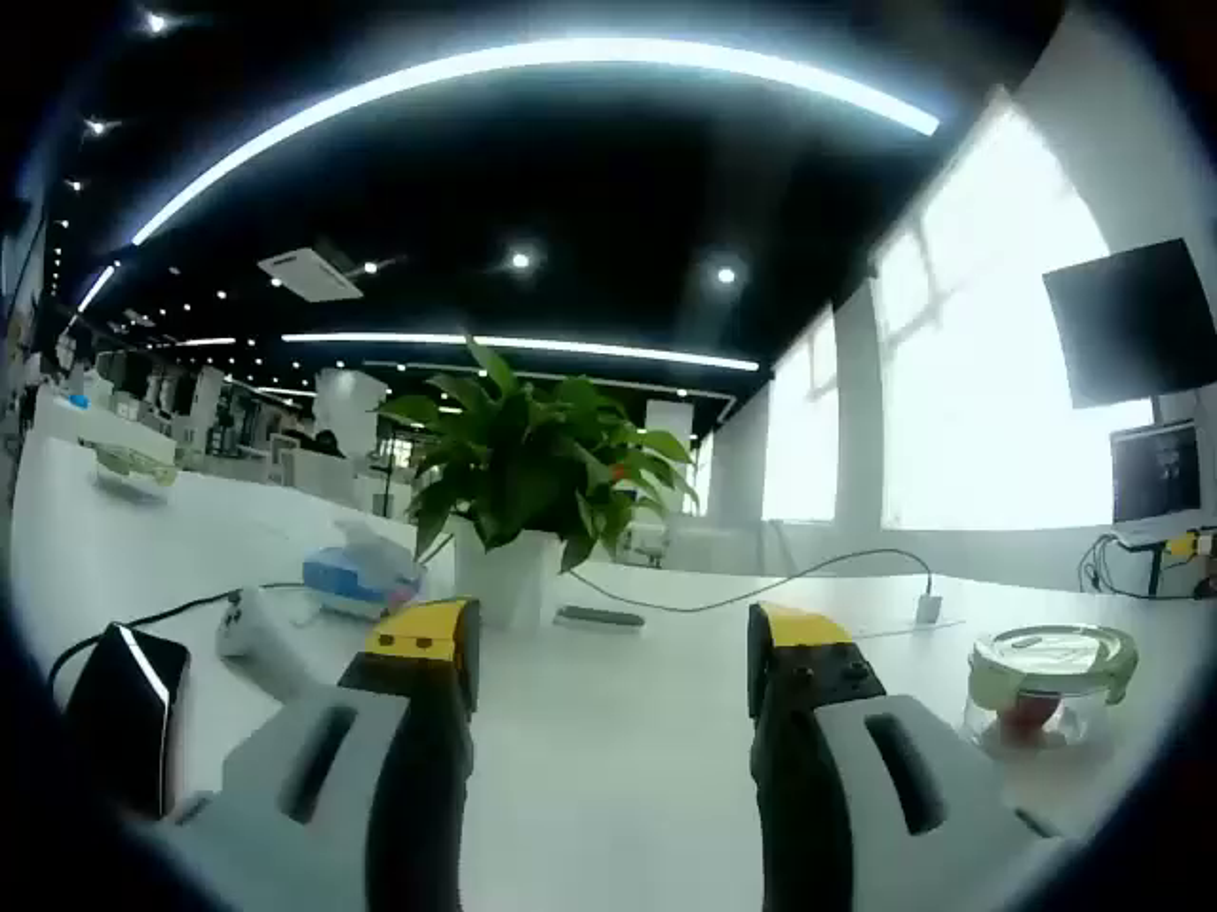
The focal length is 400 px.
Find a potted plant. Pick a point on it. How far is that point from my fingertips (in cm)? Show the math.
Where the fingertips would meet: pixel (613, 590), depth: about 12.4 cm
Potted plant: pixel (546, 470), depth: about 37.5 cm
Ahead = object depth - fingertip depth = 37.5 - 12.4 = 25.1 cm
Right of the fingertips: about -6.8 cm
Down from the fingertips: about -1.8 cm
Straight-line distance = sqrt(ahead^2 + right^2 + down^2) = sqrt(25.1^2 + (-6.8)^2 + (-1.8)^2) = 26.1 cm
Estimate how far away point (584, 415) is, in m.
0.423
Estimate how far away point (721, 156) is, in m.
1.939
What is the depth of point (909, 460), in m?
1.792
